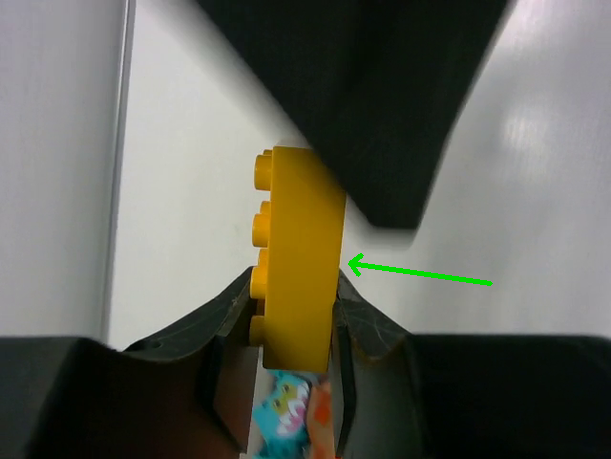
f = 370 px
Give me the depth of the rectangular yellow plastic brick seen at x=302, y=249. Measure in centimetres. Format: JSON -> {"answer_cm": 10}
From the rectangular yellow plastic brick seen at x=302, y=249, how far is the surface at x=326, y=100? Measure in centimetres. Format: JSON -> {"answer_cm": 4}
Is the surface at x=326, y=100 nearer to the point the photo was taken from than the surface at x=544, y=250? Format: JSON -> {"answer": true}
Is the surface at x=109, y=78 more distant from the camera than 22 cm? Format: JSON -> {"answer": true}
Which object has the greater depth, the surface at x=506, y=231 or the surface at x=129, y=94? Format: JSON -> {"answer": "surface at x=129, y=94"}
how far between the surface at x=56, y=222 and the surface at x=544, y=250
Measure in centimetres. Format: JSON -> {"answer_cm": 58}
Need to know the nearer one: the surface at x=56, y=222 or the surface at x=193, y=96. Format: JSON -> {"answer": "surface at x=193, y=96"}
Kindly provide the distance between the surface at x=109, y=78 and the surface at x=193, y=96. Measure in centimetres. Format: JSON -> {"answer_cm": 19}
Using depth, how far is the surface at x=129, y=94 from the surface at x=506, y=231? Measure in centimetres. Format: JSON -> {"answer_cm": 49}
